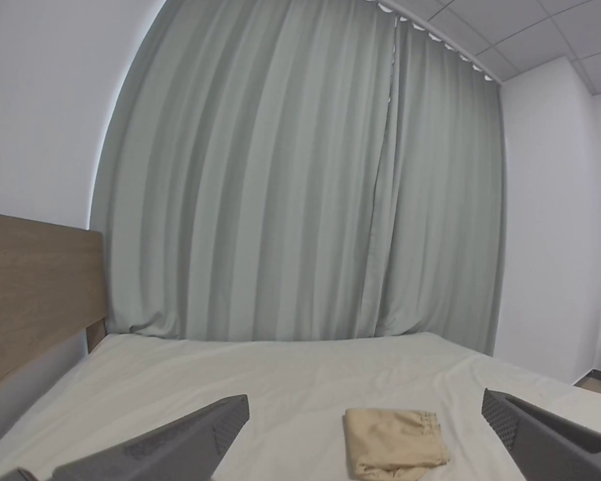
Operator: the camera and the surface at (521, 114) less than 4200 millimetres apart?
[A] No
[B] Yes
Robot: [B]
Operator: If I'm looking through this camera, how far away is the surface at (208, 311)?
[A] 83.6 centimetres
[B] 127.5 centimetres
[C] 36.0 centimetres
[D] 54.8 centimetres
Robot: [B]
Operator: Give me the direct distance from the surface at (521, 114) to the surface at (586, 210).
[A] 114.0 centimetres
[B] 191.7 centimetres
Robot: [A]
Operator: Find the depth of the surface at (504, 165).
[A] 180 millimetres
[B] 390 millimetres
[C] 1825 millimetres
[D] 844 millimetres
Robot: [C]
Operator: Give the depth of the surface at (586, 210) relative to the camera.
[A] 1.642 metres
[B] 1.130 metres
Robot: [B]
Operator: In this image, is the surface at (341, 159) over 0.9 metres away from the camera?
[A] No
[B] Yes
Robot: [B]
